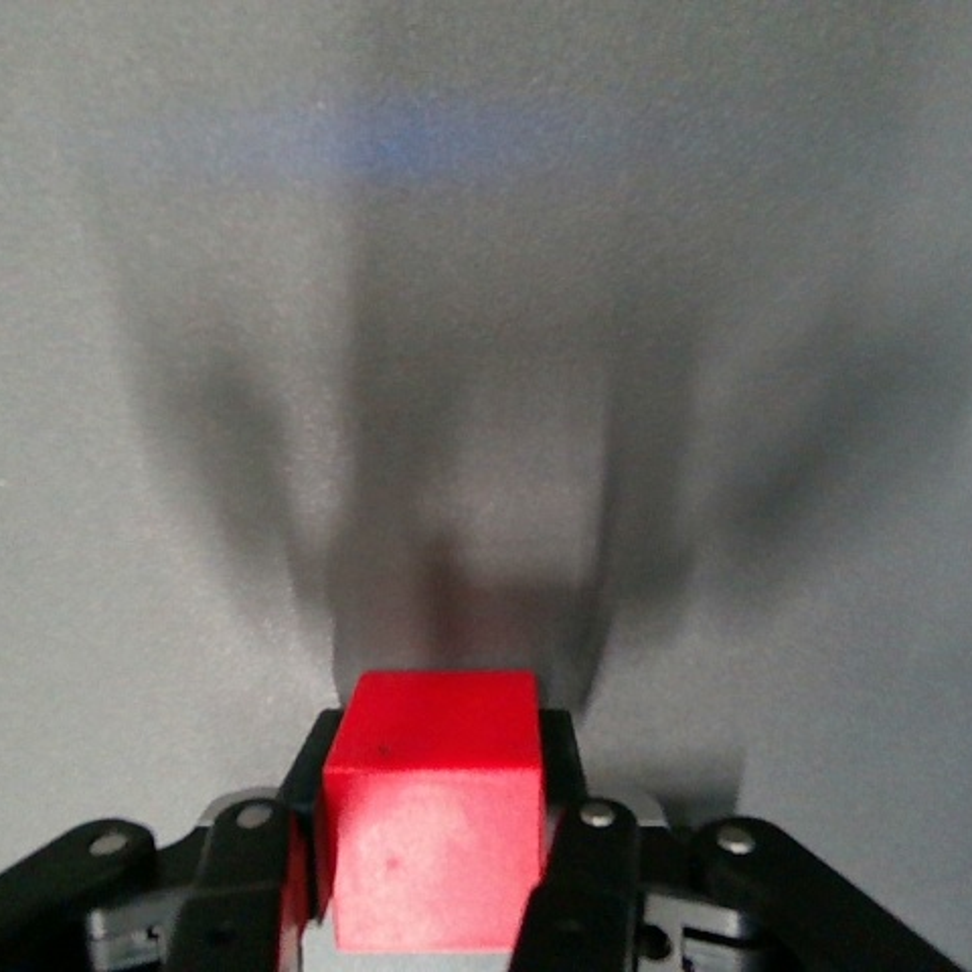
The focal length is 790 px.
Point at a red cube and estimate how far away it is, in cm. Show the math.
Pixel: (436, 780)
Edge pixels: (325, 812), (543, 812)
Apparent size = 543 - 325 = 218 px
True size ≈ 3.3 cm
Depth = focal length × true size / apparent size = 790 × 3.3 / 218 = 12.0 cm
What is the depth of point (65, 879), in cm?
10.1
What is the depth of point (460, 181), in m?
0.114
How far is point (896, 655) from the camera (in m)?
0.153
